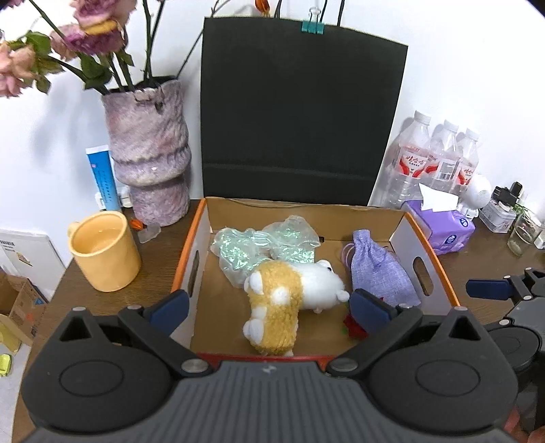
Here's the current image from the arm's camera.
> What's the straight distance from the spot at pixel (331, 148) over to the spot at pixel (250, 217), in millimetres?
Around 158 mm, point to point.
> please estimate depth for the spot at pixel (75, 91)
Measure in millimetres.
About 337 mm from the camera.
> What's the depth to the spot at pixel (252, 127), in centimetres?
30.7 cm, roughly.
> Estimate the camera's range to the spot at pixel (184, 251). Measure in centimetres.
Maybe 28.2 cm.
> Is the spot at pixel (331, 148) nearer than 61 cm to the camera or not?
Yes.
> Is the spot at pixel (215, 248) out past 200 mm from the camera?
Yes.
